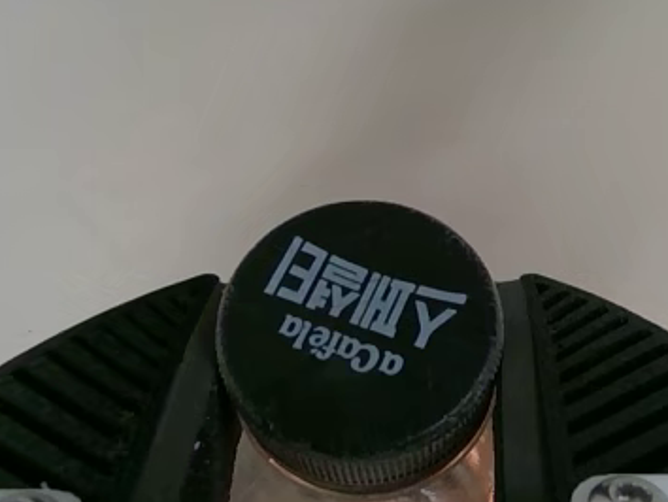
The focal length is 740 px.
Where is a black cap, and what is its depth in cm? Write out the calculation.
Location: (359, 334)
Endpoints: (359, 202), (359, 491)
Size in pixels = 491 - 202 = 289 px
Actual size ≈ 4.2 cm
Distance = focal length * actual size / size in pixels = 740 * 4.2 / 289 = 10.8 cm
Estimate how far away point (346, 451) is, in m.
0.093
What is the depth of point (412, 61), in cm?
36.1
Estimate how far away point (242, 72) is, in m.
0.358
